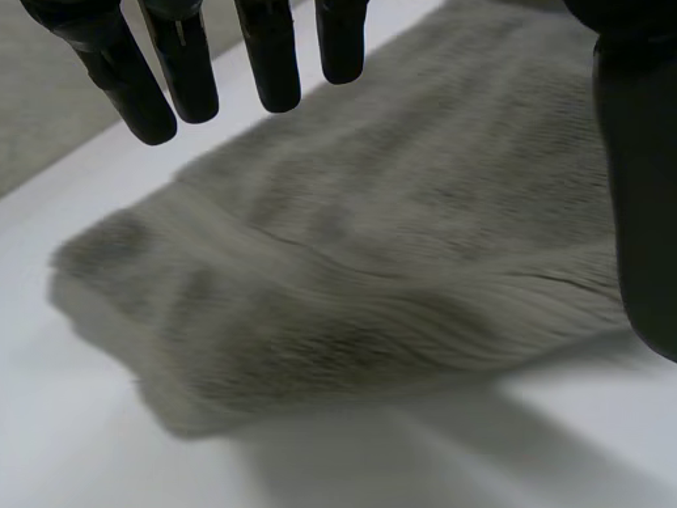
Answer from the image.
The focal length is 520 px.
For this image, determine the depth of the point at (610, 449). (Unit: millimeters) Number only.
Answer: 206
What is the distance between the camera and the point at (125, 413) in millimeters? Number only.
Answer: 299
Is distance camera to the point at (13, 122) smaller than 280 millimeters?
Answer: No.
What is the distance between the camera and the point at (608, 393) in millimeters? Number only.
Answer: 221
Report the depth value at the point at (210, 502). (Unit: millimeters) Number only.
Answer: 245
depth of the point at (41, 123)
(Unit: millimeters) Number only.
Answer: 656
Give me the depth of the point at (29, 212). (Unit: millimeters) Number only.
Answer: 571
